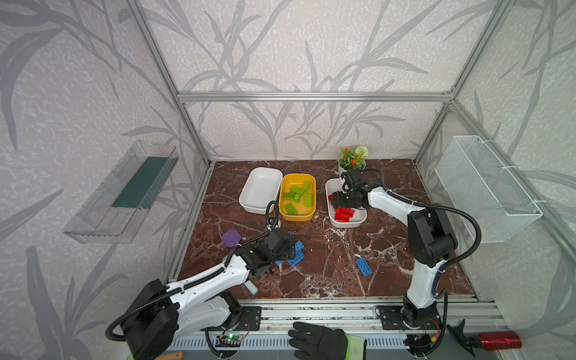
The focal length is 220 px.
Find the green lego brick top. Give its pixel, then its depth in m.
(300, 190), 1.082 m
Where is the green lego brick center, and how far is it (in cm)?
(292, 210), 100.2 cm
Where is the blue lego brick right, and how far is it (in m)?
(364, 268), 0.843 m
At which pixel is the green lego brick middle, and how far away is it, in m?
(308, 202), 1.033 m
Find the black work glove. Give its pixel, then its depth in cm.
(306, 339), 70.0 cm
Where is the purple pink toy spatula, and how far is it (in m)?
(232, 238), 0.941 m
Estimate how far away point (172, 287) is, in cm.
44.3
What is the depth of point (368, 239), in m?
0.943
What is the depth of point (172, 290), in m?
0.435
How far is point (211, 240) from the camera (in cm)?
93.5
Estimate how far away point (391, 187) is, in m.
1.103
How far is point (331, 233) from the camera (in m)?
0.955
